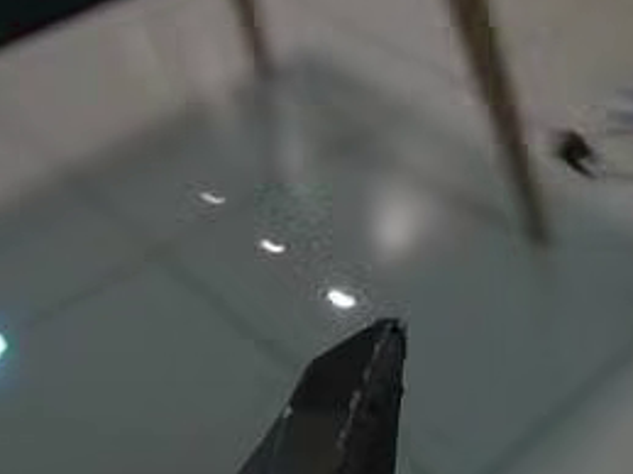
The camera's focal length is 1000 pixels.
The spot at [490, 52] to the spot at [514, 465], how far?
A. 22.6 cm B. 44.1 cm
B
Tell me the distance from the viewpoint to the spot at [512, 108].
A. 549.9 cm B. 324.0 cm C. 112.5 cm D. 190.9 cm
C
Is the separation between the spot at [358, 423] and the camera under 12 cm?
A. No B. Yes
B
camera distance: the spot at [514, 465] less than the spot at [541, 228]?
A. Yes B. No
A
